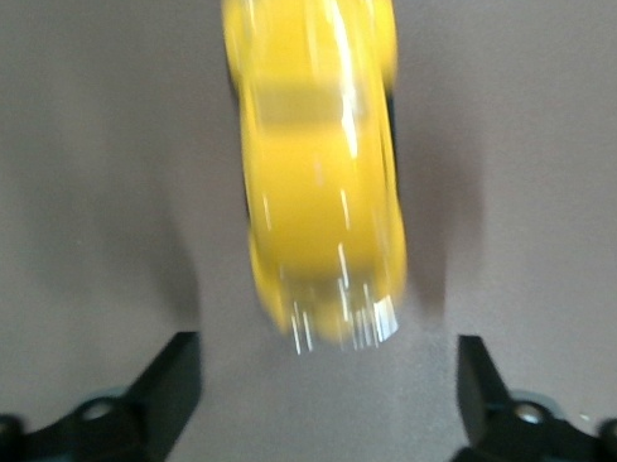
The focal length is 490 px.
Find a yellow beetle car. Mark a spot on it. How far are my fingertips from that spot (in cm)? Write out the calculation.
Where the fingertips would meet: at (333, 350), depth: about 16.4 cm
Yellow beetle car: at (307, 9), depth: about 11.2 cm
Ahead = object depth - fingertip depth = 11.2 - 16.4 = -5.2 cm
Right of the fingertips: about -0.3 cm
Down from the fingertips: about -9.7 cm
Total distance = sqrt(ahead^2 + right^2 + down^2) = sqrt((-5.2)^2 + (-0.3)^2 + (-9.7)^2) = 11.0 cm
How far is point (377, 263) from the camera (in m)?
0.12
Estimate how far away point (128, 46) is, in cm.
14.2
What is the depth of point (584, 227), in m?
0.16
